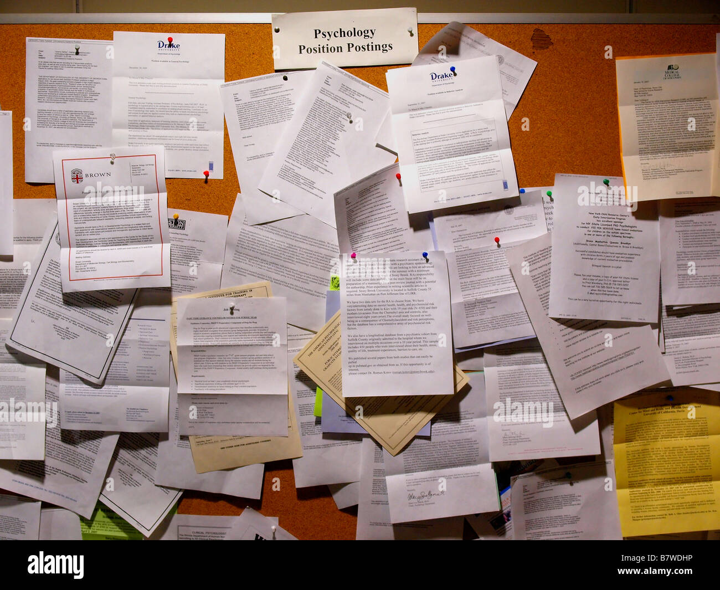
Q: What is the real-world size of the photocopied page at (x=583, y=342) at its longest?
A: roughly 35.7 centimeters
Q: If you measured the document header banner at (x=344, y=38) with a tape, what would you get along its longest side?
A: roughly 27.6 centimeters
